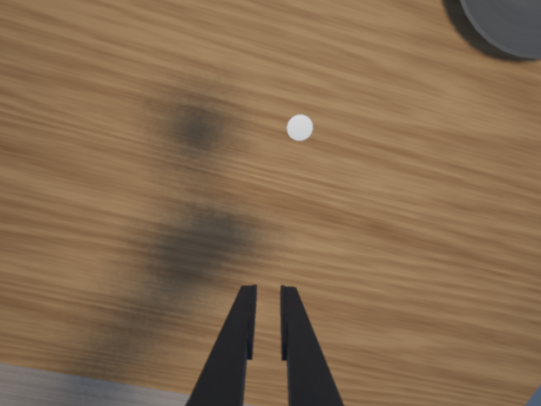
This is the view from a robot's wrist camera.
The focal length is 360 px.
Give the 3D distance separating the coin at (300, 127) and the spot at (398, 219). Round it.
14 centimeters
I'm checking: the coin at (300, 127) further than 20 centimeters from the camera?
yes
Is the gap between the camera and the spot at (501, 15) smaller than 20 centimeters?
no
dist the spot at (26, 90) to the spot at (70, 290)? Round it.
20 centimeters
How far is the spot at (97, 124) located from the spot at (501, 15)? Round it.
34 centimeters
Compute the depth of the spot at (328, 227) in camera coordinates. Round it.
36 centimeters
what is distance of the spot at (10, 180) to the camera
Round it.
34 centimeters
